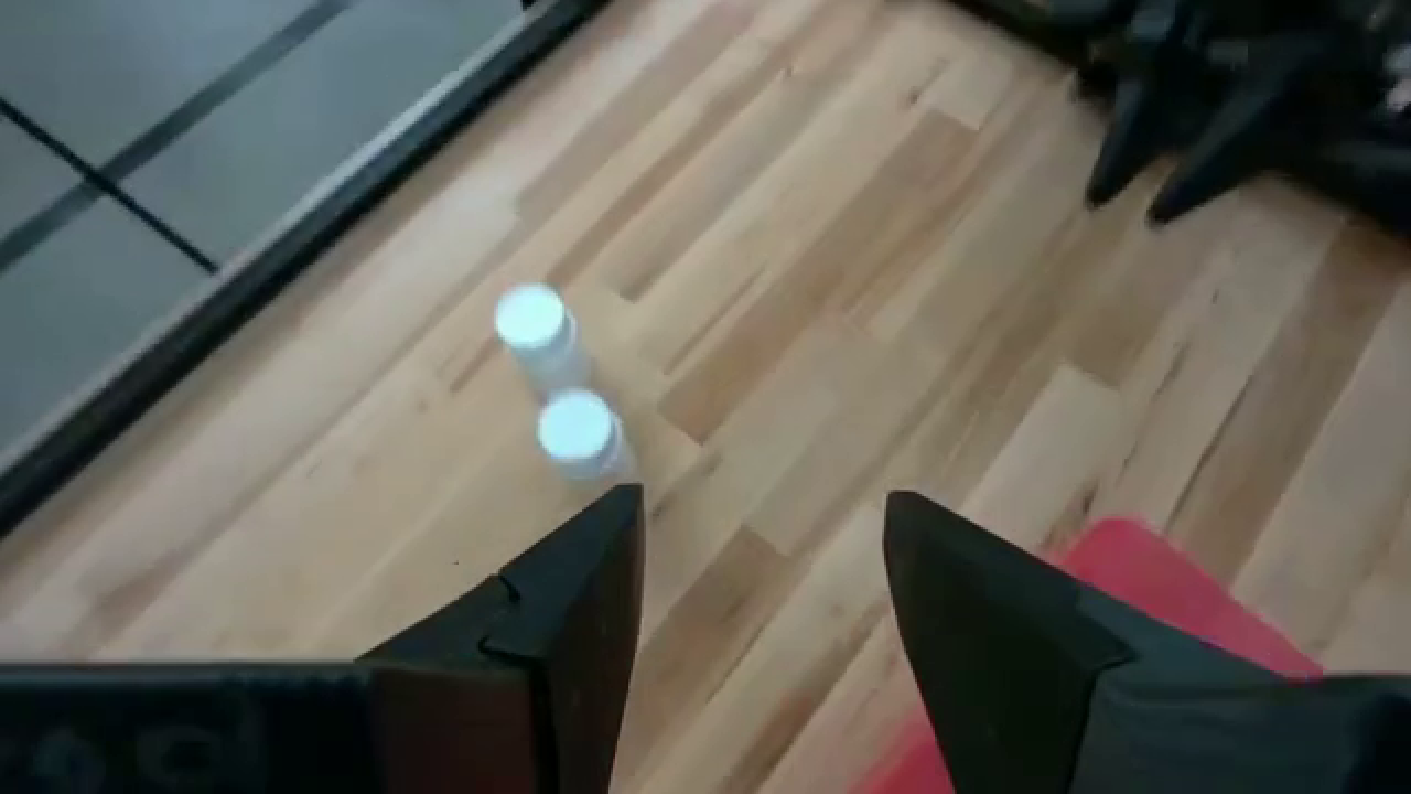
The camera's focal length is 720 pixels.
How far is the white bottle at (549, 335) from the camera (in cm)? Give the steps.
Physical span ≈ 3.7 cm
Edge pixels: (516, 358), (575, 319)
Span in the image = √((575 − 516)² + (358 − 319)²) = 71 px
Depth = focal length × physical span / span in the image = 720 × 3.7 / 71 = 37.5 cm
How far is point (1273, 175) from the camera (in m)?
0.470
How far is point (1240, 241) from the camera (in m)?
0.453
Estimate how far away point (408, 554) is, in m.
0.395
